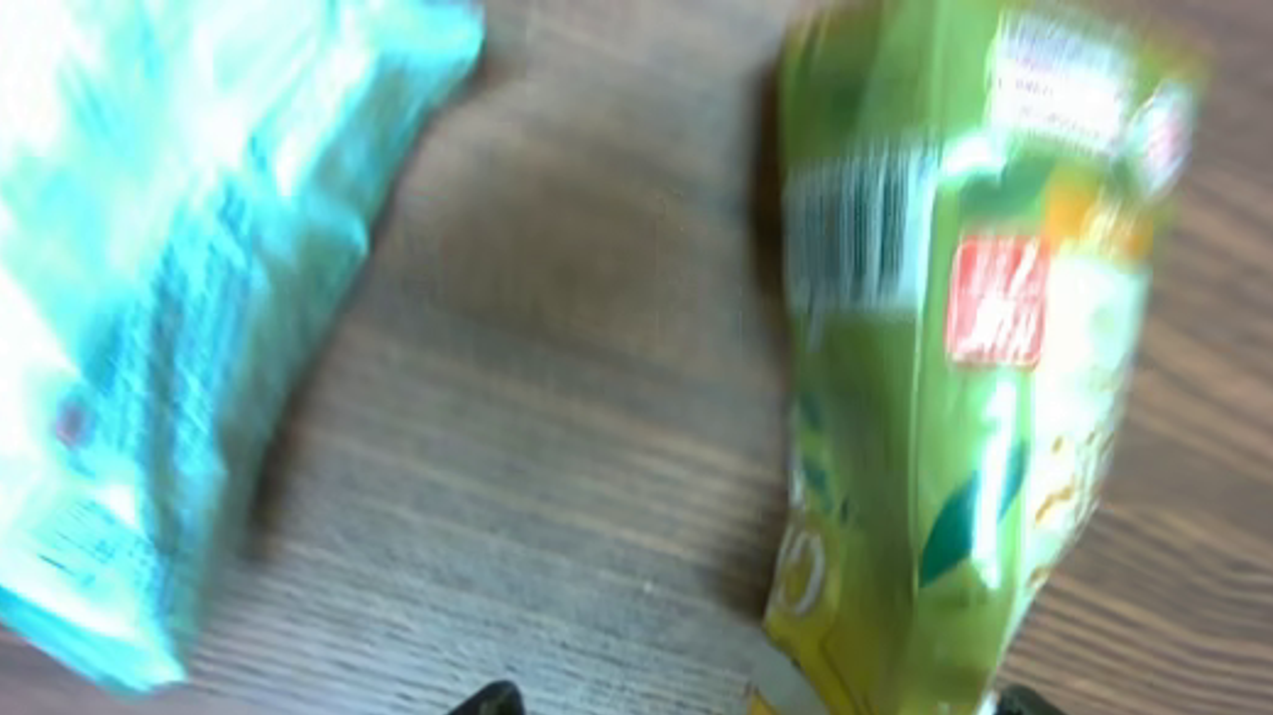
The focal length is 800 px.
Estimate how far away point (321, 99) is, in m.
0.112
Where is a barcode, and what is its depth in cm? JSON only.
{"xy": [855, 204], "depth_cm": 10.5}
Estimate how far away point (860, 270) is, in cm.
10.6
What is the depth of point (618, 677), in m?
0.167
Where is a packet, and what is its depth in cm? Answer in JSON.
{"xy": [987, 113], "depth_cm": 9.5}
